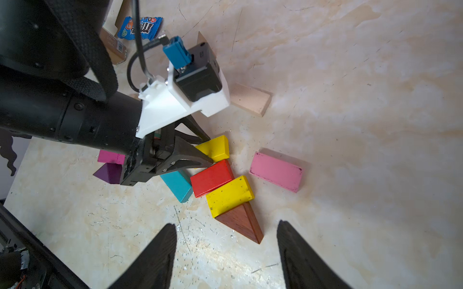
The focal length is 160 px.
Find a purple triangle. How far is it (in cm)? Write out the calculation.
Position in the image: (108, 173)
Edge pixels: (106, 181), (109, 163)
Size in the image = sqrt((109 - 106)**2 + (181 - 163)**2) = 18 px
Actual size ~ 3.2 cm
Distance = focal length * actual size / size in the image = 160 * 3.2 / 18 = 28.4 cm
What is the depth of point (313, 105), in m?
0.222
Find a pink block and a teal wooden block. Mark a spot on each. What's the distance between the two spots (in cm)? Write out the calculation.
Pink block: pixel (278, 172), depth ~ 20.2 cm
Teal wooden block: pixel (176, 180), depth ~ 25.4 cm
Difference across the image ~ 14.5 cm
Depth difference = 25.4 - 20.2 = 5.2 cm
Total distance = sqrt(difference across the image**2 + depth difference**2) = sqrt(14.5**2 + 5.2**2) = 15.4 cm
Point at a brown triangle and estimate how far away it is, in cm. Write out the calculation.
Position in the image: (238, 219)
Edge pixels: (236, 231), (251, 207)
Size in the image = sqrt((251 - 236)**2 + (231 - 207)**2) = 28 px
Actual size ~ 3.2 cm
Distance = focal length * actual size / size in the image = 160 * 3.2 / 28 = 18.3 cm
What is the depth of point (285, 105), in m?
0.236
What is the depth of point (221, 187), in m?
0.225
